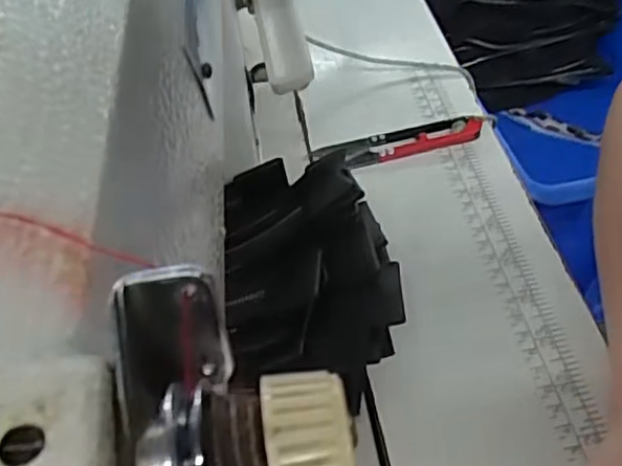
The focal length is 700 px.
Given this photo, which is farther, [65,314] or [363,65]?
[363,65]

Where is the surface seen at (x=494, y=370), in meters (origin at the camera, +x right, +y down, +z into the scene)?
(0.084, 0.062, 0.314)

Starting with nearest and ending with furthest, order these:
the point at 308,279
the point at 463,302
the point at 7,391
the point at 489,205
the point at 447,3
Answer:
the point at 7,391
the point at 308,279
the point at 463,302
the point at 489,205
the point at 447,3

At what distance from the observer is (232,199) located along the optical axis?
351 mm

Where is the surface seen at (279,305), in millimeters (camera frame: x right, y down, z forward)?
(-13, 31, 303)

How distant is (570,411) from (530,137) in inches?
22.08

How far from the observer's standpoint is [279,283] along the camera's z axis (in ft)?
1.042

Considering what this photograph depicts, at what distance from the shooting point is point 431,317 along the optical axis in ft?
1.108

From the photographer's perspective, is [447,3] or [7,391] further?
[447,3]

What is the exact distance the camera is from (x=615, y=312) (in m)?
0.292

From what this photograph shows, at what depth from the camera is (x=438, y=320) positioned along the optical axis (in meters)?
0.337

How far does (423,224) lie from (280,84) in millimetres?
105

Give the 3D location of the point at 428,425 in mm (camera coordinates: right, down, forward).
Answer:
(51, 83, 301)

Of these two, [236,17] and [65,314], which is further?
[236,17]

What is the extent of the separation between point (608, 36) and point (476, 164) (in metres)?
0.534

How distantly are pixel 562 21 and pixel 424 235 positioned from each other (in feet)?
1.694

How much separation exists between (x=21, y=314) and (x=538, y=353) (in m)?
0.278

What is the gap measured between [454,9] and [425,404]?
0.520 m

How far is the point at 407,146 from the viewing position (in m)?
0.408

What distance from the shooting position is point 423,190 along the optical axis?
396mm

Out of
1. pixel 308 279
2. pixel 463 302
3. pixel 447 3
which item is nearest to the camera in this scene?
pixel 308 279

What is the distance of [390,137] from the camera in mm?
419

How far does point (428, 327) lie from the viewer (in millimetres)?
334
